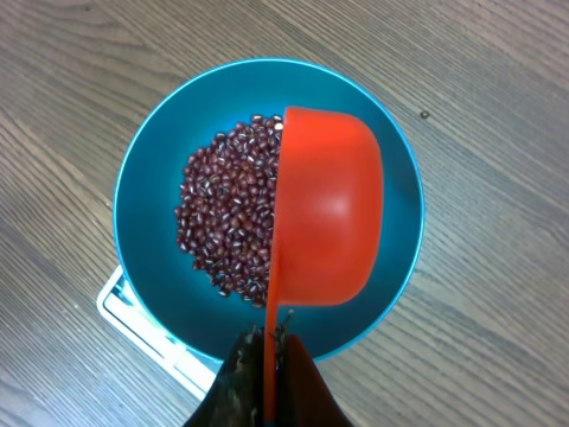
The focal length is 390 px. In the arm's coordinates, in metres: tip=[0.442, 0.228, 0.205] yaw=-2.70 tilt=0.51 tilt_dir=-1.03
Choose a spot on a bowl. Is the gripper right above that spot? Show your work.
Bowl: pixel (251, 87)
Where the gripper would land: (293, 277)
Gap right in the picture: about -0.024 m
Gap up in the picture: about 0.120 m
Picture right, in the arm's axes = (cos(yaw), sin(yaw)) = (cos(-2.70), sin(-2.70)) = (-0.904, -0.427)
Picture up, in the arm's axes = (-sin(yaw), cos(yaw)) = (0.427, -0.904)
Move = gap right * picture right + gap up * picture up = -0.024 * (-0.904, -0.427) + 0.120 * (0.427, -0.904) = (0.073, -0.098) m
Goal = tip + move = (0.442, 0.228) + (0.073, -0.098) = (0.515, 0.130) m
Distance to move = sqrt(0.073^2 + (-0.098)^2) = 0.122 m
Lined up (within 0.02 m)? 0.122 >= 0.02, so no
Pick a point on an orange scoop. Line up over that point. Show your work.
Orange scoop: pixel (327, 201)
Where the gripper would land: (293, 277)
Gap right in the picture: about 0.012 m
Gap up in the picture: about 0.037 m
Picture right, in the arm's axes = (cos(yaw), sin(yaw)) = (cos(-2.70), sin(-2.70)) = (-0.904, -0.427)
Picture up, in the arm's axes = (-sin(yaw), cos(yaw)) = (0.427, -0.904)
Move = gap right * picture right + gap up * picture up = 0.012 * (-0.904, -0.427) + 0.037 * (0.427, -0.904) = (0.005, -0.039) m
Goal = tip + move = (0.442, 0.228) + (0.005, -0.039) = (0.447, 0.189) m
Distance to move = sqrt(0.005^2 + (-0.039)^2) = 0.039 m
Lined up already (within 0.02 m)? 0.039 >= 0.02, so no
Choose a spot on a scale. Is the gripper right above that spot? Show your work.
Scale: pixel (193, 369)
Where the gripper would land: (293, 277)
Gap right in the picture: about -0.073 m
Gap up in the picture: about -0.068 m
Picture right, in the arm's axes = (cos(yaw), sin(yaw)) = (cos(-2.70), sin(-2.70)) = (-0.904, -0.427)
Picture up, in the arm's axes = (-sin(yaw), cos(yaw)) = (0.427, -0.904)
Move = gap right * picture right + gap up * picture up = -0.073 * (-0.904, -0.427) + (-0.068) * (0.427, -0.904) = (0.037, 0.093) m
Goal = tip + move = (0.442, 0.228) + (0.037, 0.093) = (0.479, 0.321) m
Distance to move = sqrt(0.037^2 + 0.093^2) = 0.100 m
Lined up (within 0.02 m)? 0.100 >= 0.02, so no
